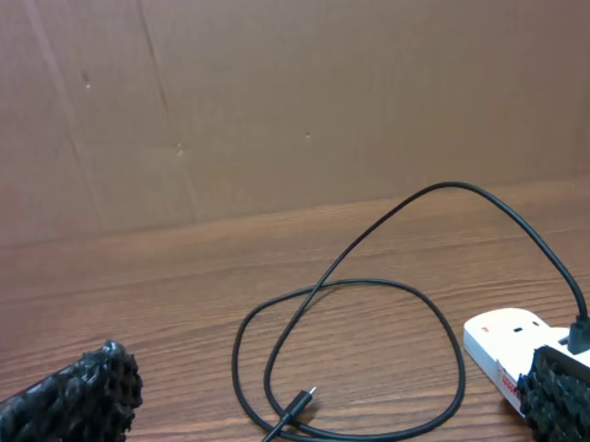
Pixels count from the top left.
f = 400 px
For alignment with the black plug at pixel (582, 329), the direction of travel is right.
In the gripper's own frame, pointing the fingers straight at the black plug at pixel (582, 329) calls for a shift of 14.6 centimetres right and 8.7 centimetres down.
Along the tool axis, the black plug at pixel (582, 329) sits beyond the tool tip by 11.7 centimetres.
